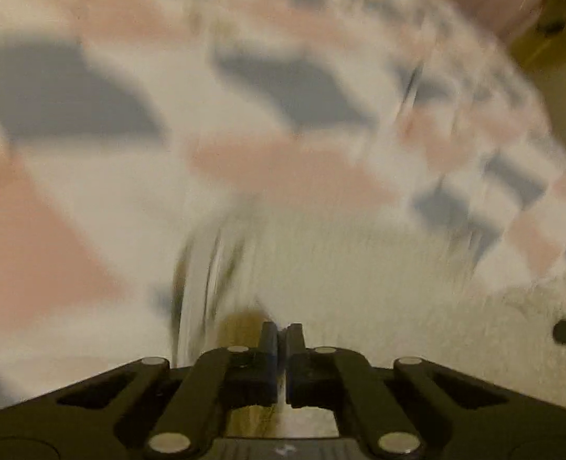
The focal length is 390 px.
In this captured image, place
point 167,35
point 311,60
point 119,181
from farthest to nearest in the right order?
point 311,60, point 167,35, point 119,181

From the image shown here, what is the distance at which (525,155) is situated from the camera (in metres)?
0.711

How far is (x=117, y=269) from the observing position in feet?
0.804

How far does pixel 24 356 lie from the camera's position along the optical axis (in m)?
0.179

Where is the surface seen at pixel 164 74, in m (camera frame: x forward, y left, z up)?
(0.342, 0.113, 0.148)

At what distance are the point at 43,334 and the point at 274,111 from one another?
1.002ft

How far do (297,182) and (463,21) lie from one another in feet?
3.635

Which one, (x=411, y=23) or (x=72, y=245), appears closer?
(x=72, y=245)

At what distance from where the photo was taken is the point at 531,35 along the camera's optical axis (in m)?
1.611

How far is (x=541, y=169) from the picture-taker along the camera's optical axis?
0.700 meters

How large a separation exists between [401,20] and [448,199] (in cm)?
46.7

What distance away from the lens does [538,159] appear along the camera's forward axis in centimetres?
71.4

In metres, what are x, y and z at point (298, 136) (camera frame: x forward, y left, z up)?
(0.397, -0.015, 0.097)

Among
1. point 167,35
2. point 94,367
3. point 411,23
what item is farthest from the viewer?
point 411,23

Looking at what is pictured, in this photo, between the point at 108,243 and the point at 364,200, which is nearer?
the point at 108,243

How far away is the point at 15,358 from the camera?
0.175 metres

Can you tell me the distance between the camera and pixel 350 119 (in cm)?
44.5

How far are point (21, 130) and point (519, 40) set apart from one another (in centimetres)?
228.1

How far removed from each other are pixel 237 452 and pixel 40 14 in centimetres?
40.1

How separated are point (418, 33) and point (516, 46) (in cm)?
151.6

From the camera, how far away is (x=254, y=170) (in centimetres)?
35.0

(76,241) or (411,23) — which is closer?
(76,241)

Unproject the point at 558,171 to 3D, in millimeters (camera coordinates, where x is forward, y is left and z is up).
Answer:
(715, -614, 133)
